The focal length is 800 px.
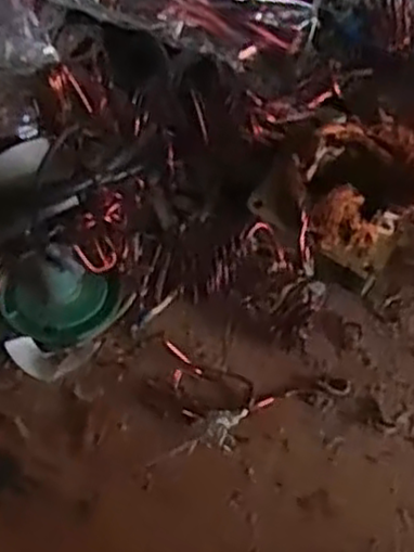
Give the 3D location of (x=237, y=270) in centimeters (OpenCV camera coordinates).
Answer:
(1.7, -0.2, 43.9)

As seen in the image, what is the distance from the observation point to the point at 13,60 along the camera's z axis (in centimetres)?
51.3

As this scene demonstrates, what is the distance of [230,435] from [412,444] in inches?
3.56

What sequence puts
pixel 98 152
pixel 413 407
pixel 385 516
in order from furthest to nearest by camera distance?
pixel 98 152 > pixel 413 407 > pixel 385 516

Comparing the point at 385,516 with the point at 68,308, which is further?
the point at 68,308

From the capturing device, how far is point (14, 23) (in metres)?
0.510

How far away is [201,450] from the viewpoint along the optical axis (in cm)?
38.7

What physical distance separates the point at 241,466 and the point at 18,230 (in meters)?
0.192

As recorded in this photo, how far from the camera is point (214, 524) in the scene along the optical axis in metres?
0.365

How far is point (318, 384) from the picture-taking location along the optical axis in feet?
1.355

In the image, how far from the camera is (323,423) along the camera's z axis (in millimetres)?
399

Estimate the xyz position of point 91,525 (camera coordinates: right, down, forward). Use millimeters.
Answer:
(-55, 118, 369)

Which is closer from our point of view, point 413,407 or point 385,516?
point 385,516

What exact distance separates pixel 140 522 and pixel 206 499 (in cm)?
3.3

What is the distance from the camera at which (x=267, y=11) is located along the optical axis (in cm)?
53.5

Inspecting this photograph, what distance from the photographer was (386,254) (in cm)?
44.9

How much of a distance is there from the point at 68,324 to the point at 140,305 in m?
0.040

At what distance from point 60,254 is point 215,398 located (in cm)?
10.8

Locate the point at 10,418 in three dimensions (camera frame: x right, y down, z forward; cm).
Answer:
(-10.0, 7.3, 40.0)

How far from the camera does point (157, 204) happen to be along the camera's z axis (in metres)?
0.482

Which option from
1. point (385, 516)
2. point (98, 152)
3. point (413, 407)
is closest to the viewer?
point (385, 516)

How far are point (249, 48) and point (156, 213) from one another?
0.502ft
